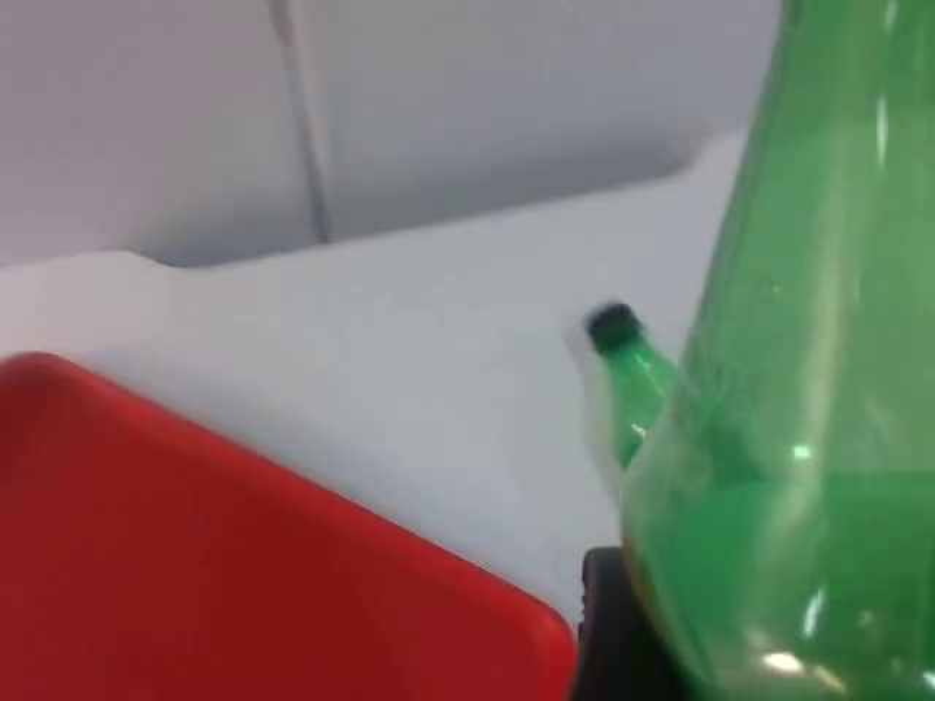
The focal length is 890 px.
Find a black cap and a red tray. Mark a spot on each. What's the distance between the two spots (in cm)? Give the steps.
Black cap: pixel (611, 324), depth: about 48.5 cm
Red tray: pixel (177, 568), depth: about 44.8 cm
Gap in the image plane: about 25.3 cm
Depth gap = 48.5 - 44.8 = 3.7 cm
Distance = sqrt(gap in the image plane^2 + depth gap^2) = sqrt(25.3^2 + 3.7^2) = 25.6 cm
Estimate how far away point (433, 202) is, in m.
0.610
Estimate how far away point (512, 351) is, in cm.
52.6
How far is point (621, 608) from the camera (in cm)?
9.8
